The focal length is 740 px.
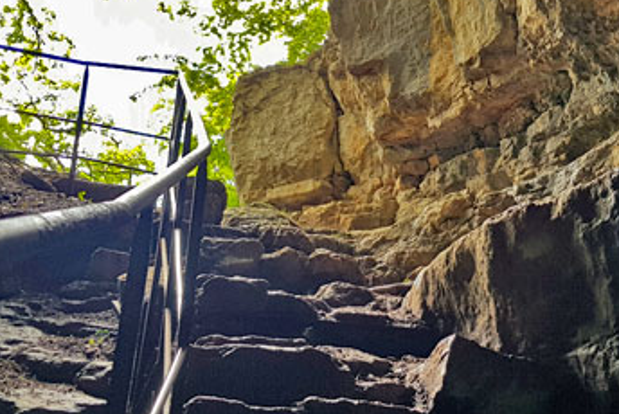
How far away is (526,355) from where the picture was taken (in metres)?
3.05

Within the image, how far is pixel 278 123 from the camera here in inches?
395

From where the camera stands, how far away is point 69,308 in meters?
4.35

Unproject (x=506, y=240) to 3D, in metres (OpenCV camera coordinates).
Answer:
(0.89, 0.15, 3.27)

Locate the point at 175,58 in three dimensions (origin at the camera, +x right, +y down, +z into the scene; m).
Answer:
(-2.03, -2.27, 11.37)

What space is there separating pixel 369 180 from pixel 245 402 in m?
5.69

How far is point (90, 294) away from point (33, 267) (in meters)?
0.37

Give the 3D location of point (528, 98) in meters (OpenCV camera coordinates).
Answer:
(1.97, -0.98, 6.43)

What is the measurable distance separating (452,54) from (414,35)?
76 cm

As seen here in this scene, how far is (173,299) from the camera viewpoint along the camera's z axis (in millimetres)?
2734

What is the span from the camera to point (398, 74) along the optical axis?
313 inches

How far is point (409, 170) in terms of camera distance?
790cm

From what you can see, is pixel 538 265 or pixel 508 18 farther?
pixel 508 18

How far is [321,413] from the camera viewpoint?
2886 millimetres

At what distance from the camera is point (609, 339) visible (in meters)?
2.77

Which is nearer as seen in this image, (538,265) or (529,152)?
(538,265)

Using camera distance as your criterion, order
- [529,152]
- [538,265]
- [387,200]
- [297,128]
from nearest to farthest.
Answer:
1. [538,265]
2. [529,152]
3. [387,200]
4. [297,128]

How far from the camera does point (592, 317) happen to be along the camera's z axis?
2863 millimetres

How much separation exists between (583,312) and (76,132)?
493 cm

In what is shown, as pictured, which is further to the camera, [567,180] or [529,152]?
[529,152]

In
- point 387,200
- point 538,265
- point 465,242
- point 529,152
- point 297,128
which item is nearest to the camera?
point 538,265

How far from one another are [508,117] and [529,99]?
0.30 m

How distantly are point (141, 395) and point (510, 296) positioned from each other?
5.33 feet
